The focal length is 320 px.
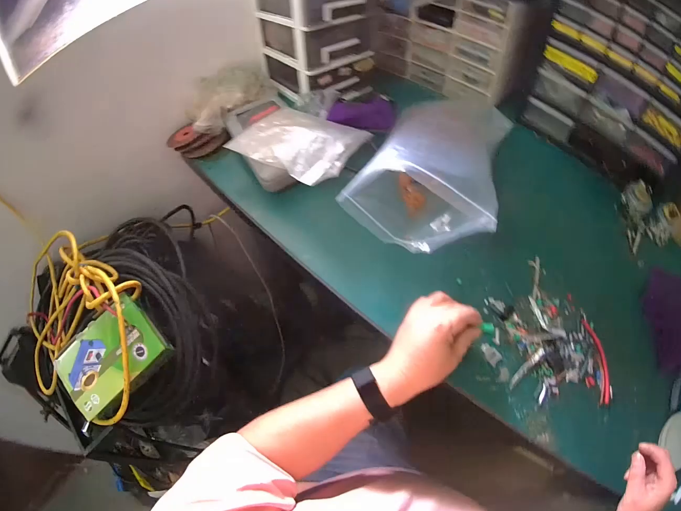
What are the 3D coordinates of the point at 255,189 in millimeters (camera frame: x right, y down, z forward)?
(-140, -107, 511)

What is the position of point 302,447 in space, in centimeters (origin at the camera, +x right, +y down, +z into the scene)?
(-4.5, 20.4, 30.0)

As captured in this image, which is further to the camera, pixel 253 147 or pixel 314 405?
pixel 253 147

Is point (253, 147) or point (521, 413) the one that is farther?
point (253, 147)

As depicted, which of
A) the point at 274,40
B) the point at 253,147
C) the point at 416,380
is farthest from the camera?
the point at 274,40

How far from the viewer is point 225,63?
0.620 meters

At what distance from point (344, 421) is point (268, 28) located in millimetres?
762

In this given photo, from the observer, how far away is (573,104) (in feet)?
1.589

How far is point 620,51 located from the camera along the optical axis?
0.313 meters

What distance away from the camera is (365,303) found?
0.428 m

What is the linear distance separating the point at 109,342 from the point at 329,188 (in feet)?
1.306

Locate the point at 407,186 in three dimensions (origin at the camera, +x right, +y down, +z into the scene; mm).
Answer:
(103, -108, 486)

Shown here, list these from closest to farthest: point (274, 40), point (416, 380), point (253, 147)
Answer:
1. point (416, 380)
2. point (253, 147)
3. point (274, 40)

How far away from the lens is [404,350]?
0.321 m

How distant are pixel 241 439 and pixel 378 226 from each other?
31.2 centimetres

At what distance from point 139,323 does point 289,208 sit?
0.926ft

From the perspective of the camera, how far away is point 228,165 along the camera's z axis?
1.805 feet

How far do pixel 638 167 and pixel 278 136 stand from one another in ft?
2.336

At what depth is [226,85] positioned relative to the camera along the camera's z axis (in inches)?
23.28

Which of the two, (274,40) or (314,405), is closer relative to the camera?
(314,405)

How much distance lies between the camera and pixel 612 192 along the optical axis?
0.490 m

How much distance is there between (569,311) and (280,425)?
1.351 feet

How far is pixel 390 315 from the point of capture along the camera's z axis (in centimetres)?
41.5
